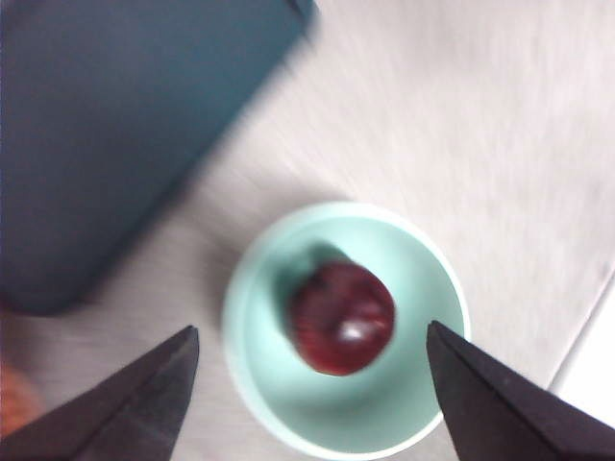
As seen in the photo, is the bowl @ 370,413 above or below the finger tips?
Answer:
The bowl @ 370,413 appears below the finger tips in the photo.
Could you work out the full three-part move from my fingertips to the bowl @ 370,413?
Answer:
It's 2.9 cm right, 10.4 cm down and 8.2 cm forward.
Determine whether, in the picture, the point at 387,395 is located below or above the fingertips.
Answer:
The point at 387,395 appears below the fingertips in the picture.
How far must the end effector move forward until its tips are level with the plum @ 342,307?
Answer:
Still 7.8 cm.
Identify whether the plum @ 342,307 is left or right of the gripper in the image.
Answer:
It's right for the plum @ 342,307.
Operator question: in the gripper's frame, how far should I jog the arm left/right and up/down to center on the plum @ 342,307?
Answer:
The alignment correction needed for the plum @ 342,307 in the gripper frame is 1.2 cm right and 3.7 cm down.
